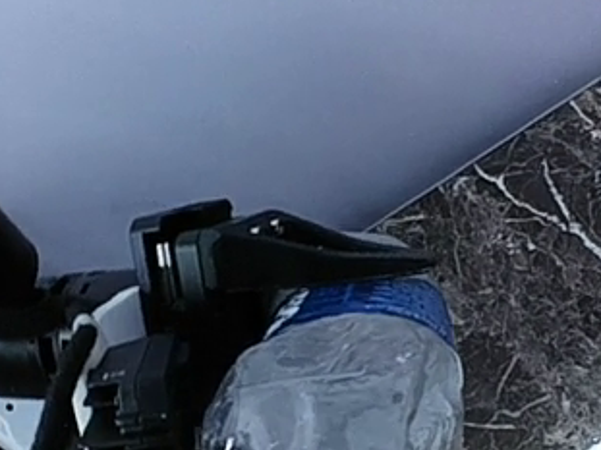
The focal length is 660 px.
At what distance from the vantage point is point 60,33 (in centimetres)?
51.1

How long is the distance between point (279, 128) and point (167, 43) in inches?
5.33

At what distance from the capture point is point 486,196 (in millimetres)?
596

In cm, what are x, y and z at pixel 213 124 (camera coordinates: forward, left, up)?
(59.5, 7.9, 9.1)

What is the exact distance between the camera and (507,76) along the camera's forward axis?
0.641m

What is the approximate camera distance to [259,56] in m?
0.569

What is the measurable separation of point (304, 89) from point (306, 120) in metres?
0.033

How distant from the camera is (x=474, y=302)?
529mm

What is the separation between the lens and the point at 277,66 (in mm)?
577

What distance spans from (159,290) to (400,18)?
0.434 m

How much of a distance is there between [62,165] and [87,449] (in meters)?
0.474

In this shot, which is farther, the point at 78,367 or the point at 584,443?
the point at 584,443

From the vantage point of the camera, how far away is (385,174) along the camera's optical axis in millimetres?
674

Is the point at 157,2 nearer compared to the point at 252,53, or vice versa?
the point at 157,2

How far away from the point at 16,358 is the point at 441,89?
49.4cm

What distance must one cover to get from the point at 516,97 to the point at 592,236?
210 millimetres

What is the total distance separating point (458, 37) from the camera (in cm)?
60.3

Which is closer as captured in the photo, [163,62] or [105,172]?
[163,62]

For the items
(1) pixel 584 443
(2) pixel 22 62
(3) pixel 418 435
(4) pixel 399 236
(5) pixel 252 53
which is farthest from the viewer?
(4) pixel 399 236

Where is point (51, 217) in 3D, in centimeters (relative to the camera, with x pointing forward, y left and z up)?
(60.5, 23.9, 0.8)

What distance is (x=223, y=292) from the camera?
0.739 ft

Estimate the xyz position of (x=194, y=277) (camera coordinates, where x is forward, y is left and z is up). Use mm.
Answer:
(220, 36, -17)

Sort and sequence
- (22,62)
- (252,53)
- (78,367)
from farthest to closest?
(252,53) → (22,62) → (78,367)
